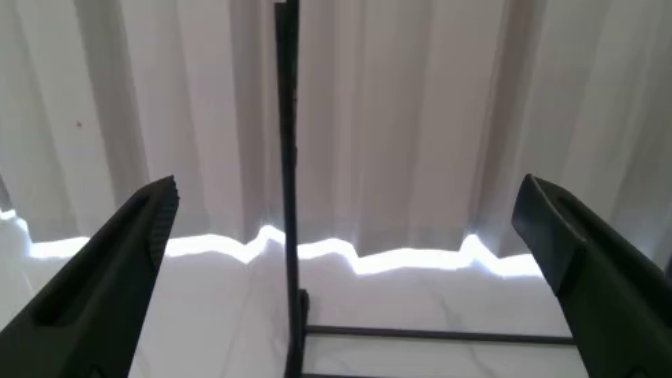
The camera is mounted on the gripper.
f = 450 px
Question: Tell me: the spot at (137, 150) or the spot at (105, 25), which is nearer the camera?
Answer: spot at (105, 25)

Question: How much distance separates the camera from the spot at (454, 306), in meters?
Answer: 1.182

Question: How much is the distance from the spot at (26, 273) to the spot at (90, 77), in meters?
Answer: 0.576

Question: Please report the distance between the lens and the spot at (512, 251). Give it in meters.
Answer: 1.364

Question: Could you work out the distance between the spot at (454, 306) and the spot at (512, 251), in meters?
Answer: 0.309

